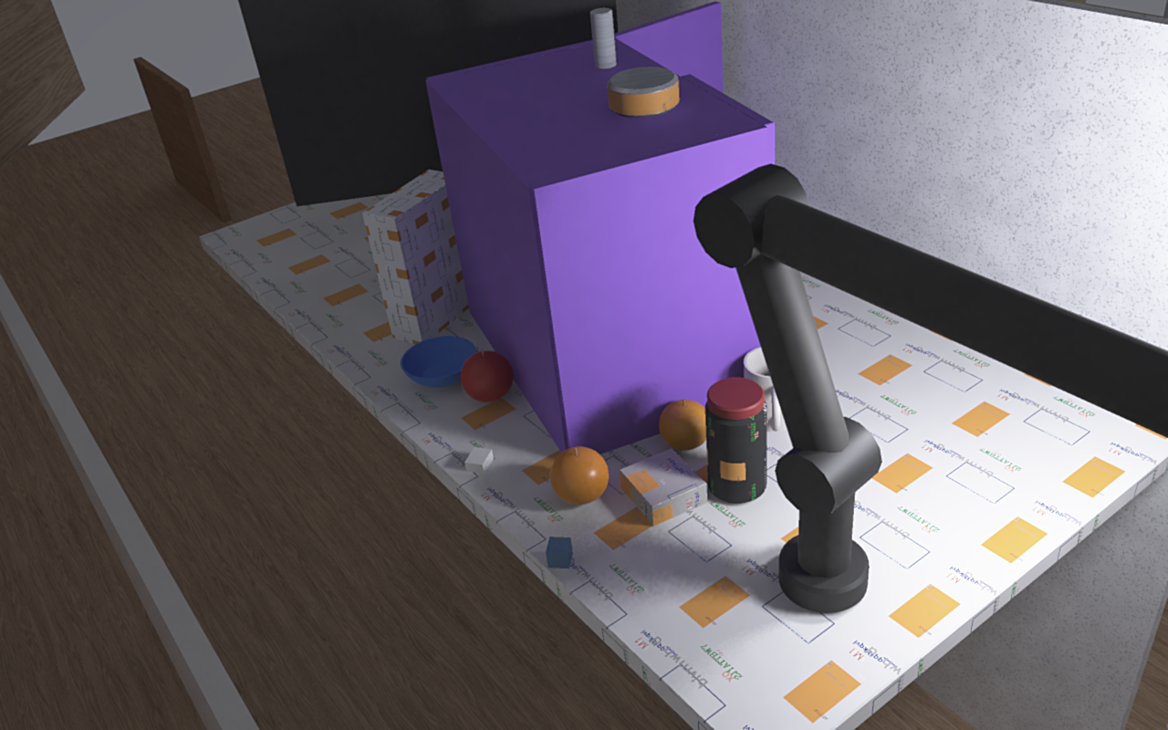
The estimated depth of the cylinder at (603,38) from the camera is 1.34 m.
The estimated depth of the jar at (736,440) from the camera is 1.13 m.
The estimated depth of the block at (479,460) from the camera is 1.28 m.
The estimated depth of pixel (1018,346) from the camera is 0.73 m.
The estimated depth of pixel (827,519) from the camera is 0.99 m.
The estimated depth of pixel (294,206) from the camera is 2.01 m.
